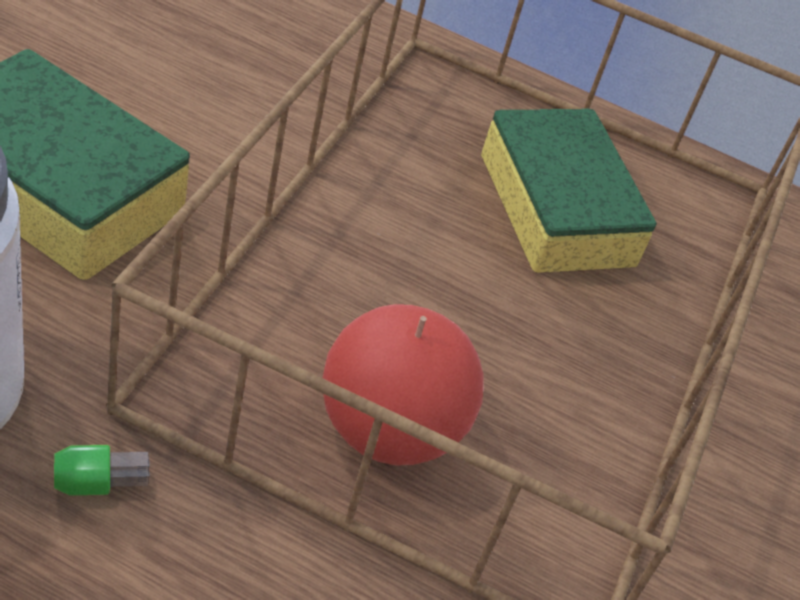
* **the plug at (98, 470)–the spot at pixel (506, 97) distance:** 35.1cm
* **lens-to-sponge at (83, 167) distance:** 56.1cm
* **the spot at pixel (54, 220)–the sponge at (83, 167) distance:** 2.9cm
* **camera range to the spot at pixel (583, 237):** 61.6cm
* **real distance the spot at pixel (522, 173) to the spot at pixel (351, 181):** 8.8cm
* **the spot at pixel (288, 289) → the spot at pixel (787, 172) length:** 24.3cm
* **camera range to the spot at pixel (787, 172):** 59.6cm
